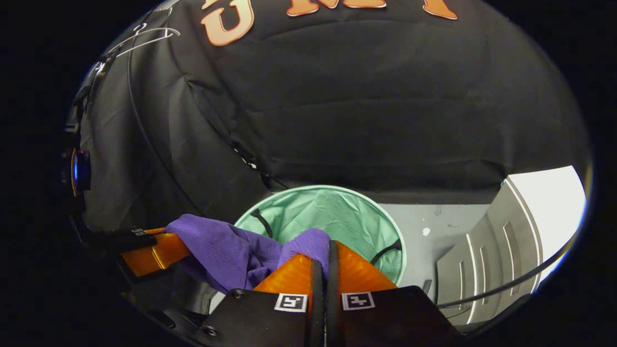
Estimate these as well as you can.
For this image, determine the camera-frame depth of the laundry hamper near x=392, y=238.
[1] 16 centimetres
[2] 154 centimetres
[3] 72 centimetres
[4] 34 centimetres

4

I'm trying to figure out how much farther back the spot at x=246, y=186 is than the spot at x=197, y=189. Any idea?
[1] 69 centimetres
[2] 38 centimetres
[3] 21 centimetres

3

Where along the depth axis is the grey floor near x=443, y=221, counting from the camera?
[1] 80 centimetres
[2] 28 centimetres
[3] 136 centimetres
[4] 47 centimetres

1

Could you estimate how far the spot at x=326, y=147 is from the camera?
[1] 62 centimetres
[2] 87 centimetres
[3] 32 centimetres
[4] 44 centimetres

2

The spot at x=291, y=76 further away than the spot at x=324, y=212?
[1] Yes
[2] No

1

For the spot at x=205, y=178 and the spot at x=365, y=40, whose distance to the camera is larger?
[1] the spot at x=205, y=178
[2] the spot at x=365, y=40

1

